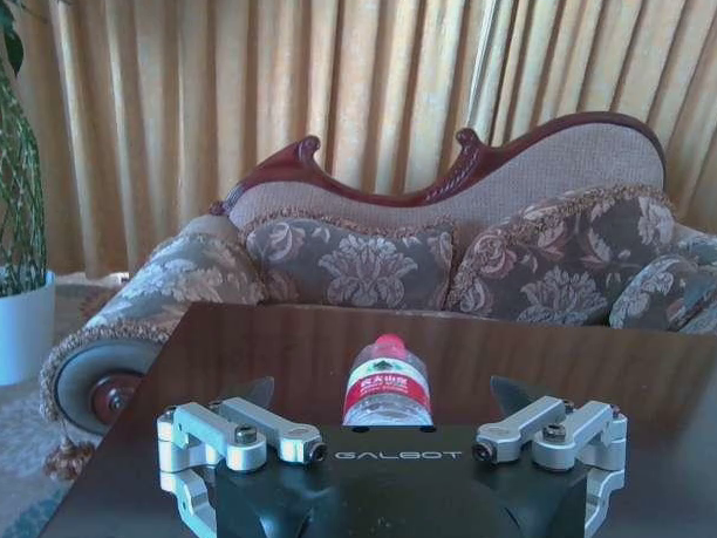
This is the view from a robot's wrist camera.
Between the spot at [418, 45] and the spot at [472, 399], which is at greater depth?
Answer: the spot at [418, 45]
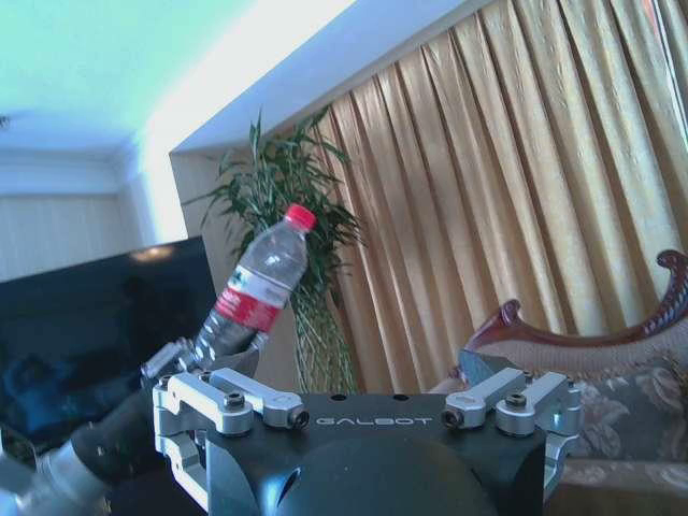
Between the spot at [382, 295] and the spot at [627, 106], which is at greater depth?
Answer: the spot at [382, 295]
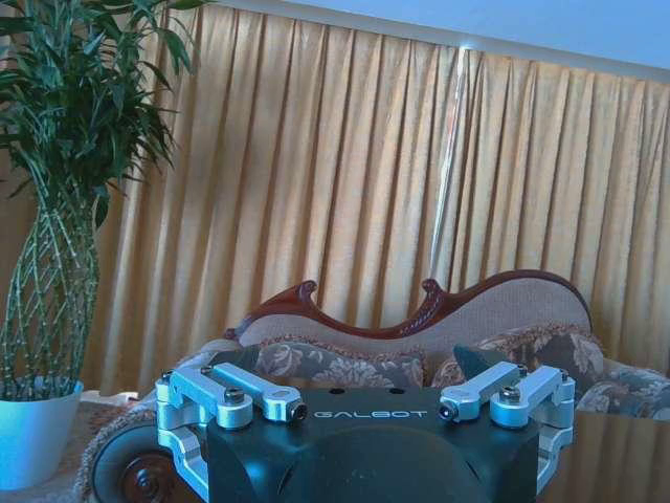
Between the spot at [94, 476] and the spot at [621, 87], which is at greater depth?
Answer: the spot at [621, 87]
